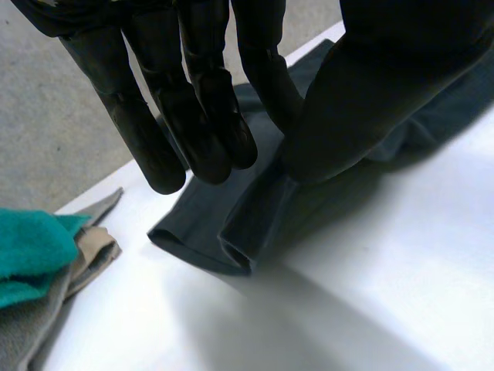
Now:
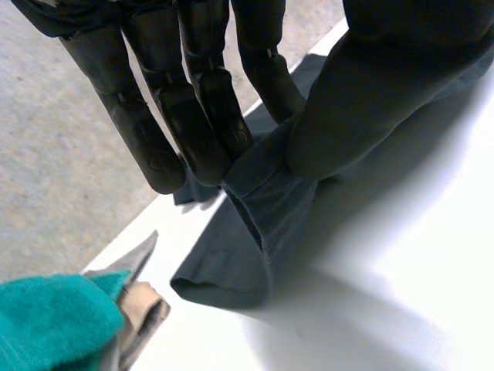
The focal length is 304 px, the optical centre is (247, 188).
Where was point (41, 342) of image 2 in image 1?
[3, 256]
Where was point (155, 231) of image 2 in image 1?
[120, 188]
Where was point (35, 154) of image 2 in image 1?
[14, 99]
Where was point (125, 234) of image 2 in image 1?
[92, 190]
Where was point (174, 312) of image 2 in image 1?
[124, 254]
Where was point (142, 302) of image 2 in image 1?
[96, 242]
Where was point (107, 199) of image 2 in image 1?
[80, 154]
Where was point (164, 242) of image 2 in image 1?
[128, 199]
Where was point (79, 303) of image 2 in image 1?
[41, 232]
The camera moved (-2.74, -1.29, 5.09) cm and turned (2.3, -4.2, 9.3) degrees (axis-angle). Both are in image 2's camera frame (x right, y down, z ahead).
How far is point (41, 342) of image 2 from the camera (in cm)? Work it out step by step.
Same point in image 1: (3, 256)
Lens distortion: small
Without the rotation = (3, 256) rotated by (-2.3, 4.2, -9.3) degrees = (49, 300)
Parallax in y = 300 - 342 = -42 px
Pixels from centre = 300 - 188 = 112 px
Depth = (focal length × move down - pixels from centre × move ahead) / parallax = (304 × (-1.29) - 112 × 5.09) / (-42) = (-392.16 - 570.08) / (-42) = -962.24 / (-42) = 22.9 cm
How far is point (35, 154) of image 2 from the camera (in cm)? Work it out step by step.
Same point in image 1: (14, 99)
Lens distortion: small
Without the rotation = (14, 99) rotated by (-2.3, 4.2, -9.3) degrees = (40, 151)
Parallax in x = 40 - 35 = 5 px, too small to triangulate
Depth by eye ≈ 54.2 cm
